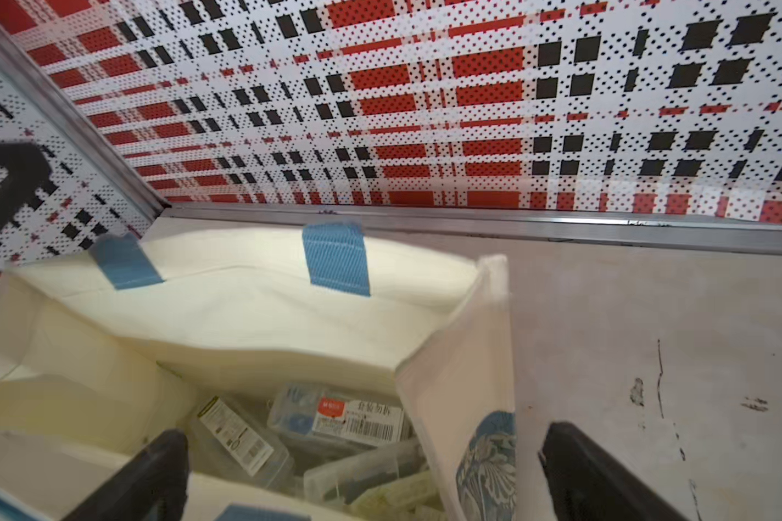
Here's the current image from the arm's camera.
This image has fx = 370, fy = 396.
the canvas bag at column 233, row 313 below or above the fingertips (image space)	Above.
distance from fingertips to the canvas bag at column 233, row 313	0.188 metres.
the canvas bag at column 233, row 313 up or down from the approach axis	Down.
